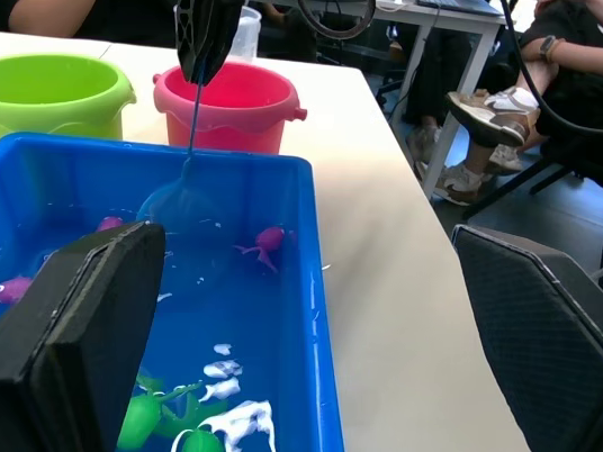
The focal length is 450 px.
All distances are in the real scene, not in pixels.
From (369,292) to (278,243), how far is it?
75mm

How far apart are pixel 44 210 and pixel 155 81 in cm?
12.9

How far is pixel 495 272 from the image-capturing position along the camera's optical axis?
3.25 inches

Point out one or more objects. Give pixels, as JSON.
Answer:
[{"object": "clear cup", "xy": [244, 35]}]

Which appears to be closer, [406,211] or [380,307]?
[380,307]

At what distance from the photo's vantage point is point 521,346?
0.245 feet

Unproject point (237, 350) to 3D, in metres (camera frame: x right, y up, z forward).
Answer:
(-0.035, -0.066, 0.238)

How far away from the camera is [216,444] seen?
192mm

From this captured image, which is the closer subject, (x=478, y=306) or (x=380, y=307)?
(x=478, y=306)

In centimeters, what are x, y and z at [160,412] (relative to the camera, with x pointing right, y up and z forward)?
(-6.0, -7.9, 18.8)

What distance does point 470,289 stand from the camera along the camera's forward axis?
0.310 feet

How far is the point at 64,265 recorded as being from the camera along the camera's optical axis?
68 mm

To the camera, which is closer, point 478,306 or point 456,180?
point 478,306

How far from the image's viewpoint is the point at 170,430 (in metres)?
0.20

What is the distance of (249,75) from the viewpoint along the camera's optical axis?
393 millimetres

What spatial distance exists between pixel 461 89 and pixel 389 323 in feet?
3.88

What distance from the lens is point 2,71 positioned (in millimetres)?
335

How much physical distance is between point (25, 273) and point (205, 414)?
15.4 cm
